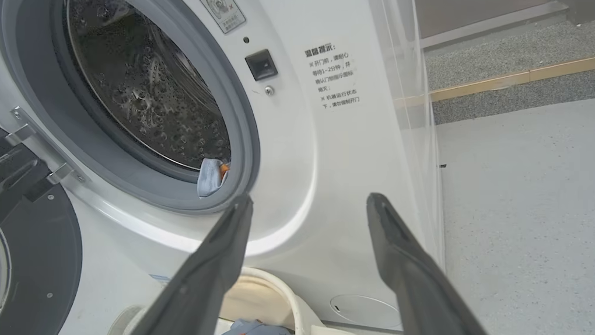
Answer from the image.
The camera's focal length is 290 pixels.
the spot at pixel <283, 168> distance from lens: 12.4 inches
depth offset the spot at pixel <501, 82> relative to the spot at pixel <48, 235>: 12.2 inches
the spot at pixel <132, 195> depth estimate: 18.8 inches
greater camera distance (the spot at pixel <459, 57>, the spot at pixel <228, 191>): the spot at pixel <459, 57>
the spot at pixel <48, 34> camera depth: 14.0 inches
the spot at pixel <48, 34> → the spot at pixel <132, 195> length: 9.9 inches
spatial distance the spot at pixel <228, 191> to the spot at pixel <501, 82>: 31.5 inches
